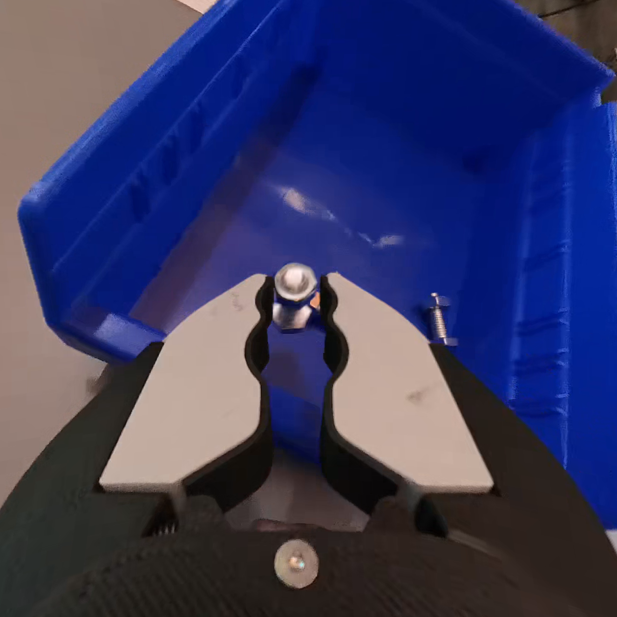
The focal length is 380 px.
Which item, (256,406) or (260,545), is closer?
(260,545)

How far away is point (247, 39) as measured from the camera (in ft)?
0.57

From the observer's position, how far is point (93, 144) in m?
0.10

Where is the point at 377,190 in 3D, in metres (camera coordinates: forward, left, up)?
(0.283, -0.050, 0.089)

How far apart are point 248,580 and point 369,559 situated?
1.6cm

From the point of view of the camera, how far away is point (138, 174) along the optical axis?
134 mm

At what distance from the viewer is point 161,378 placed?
0.271ft

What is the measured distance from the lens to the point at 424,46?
0.27 metres

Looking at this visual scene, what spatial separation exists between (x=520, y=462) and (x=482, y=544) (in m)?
0.02

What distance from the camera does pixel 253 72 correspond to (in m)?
0.20

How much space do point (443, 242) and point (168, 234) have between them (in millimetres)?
200

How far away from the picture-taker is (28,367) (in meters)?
0.17

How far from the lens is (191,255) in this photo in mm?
211

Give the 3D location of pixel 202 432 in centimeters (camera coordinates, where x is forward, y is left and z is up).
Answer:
(7.1, 2.1, -2.4)

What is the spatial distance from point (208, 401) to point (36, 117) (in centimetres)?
22.8
